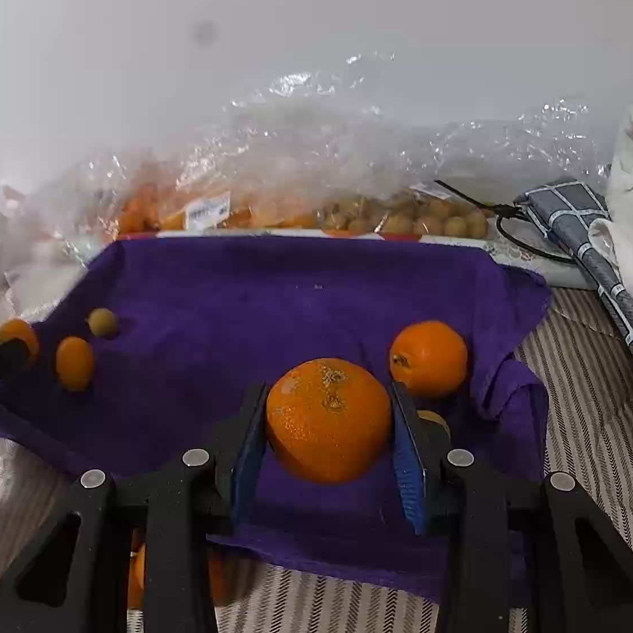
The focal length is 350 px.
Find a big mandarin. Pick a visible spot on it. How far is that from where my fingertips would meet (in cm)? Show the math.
Where the fingertips would meet: at (330, 397), depth ≈ 12.9 cm
Big mandarin: at (328, 411), depth ≈ 9.4 cm
Ahead = object depth - fingertip depth = 9.4 - 12.9 = -3.5 cm
Right of the fingertips ≈ -0.1 cm
Down from the fingertips ≈ -0.6 cm
Straight-line distance = sqrt(ahead^2 + right^2 + down^2) = sqrt((-3.5)^2 + (-0.1)^2 + (-0.6)^2) = 3.6 cm
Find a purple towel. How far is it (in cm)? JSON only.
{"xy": [215, 313], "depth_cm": 25.2}
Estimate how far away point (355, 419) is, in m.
0.094
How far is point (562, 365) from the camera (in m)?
0.193
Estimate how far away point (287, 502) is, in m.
0.146
